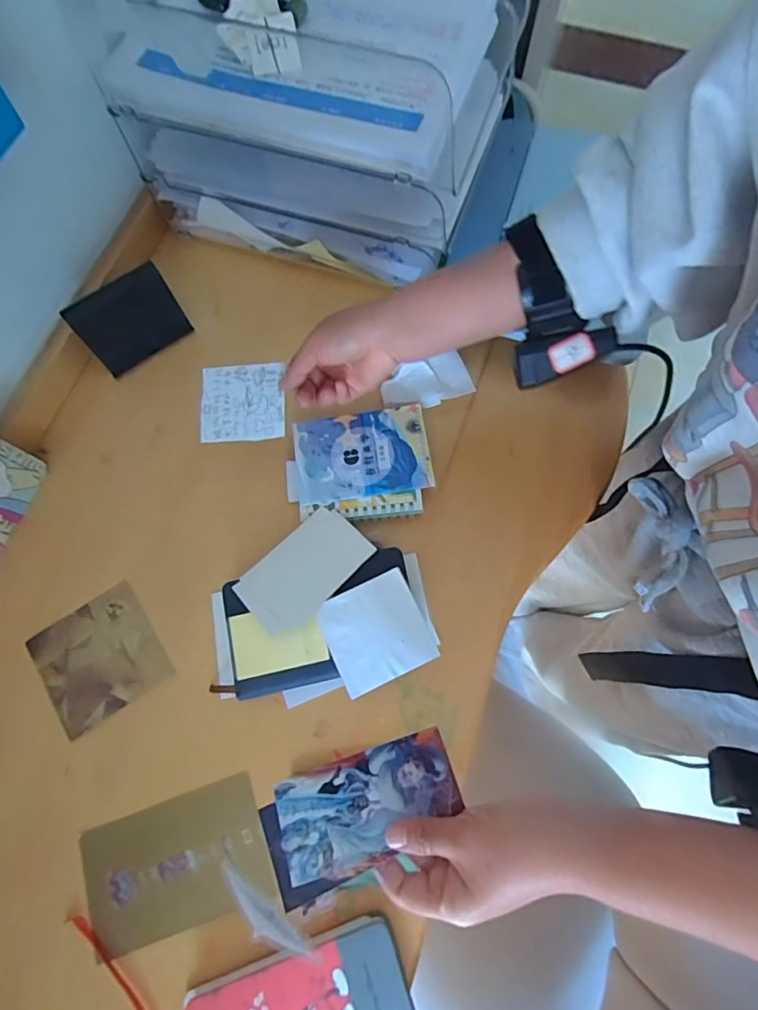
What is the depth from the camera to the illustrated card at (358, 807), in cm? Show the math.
Edges: (269, 853), (457, 783)
Physical size parallel to the image plane ≈ 12.7 cm
Size in pixels = √((457 - 269)² + (853 - 783)²) = 201 px
Focal length ≈ 500 px
Depth = focal length · physical size / size in pixels = 500 · 12.7 / 201 = 31.6 cm
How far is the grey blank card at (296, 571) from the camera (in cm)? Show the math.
Edges: (255, 617), (356, 528)
Physical size parallel to the image plane ≈ 11.5 cm
Size in pixels = √((356 - 255)² + (617 - 528)²) = 135 px
Depth = focal length · physical size / size in pixels = 500 · 11.5 / 135 = 42.6 cm
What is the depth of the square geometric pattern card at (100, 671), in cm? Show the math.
Edges: (47, 694), (155, 632)
Physical size parallel to the image plane ≈ 10.9 cm
Size in pixels = √((155 - 47)² + (694 - 632)²) = 125 px
Depth = focal length · physical size / size in pixels = 500 · 10.9 / 125 = 43.6 cm
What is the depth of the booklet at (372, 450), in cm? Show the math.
Edges: (295, 466), (428, 445)
Physical size parallel to the image plane ≈ 12.6 cm
Size in pixels = √((428 - 295)² + (466 - 445)²) = 135 px
Depth = focal length · physical size / size in pixels = 500 · 12.6 / 135 = 46.7 cm
